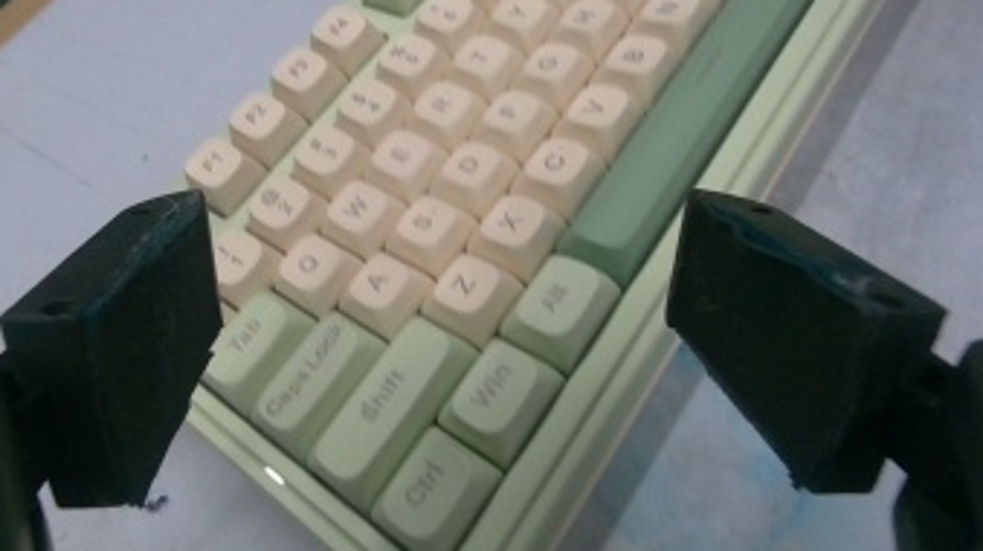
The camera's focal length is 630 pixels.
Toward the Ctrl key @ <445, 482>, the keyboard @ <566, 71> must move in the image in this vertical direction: down.
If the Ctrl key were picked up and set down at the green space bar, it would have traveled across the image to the right.
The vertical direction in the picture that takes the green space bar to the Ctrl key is down.
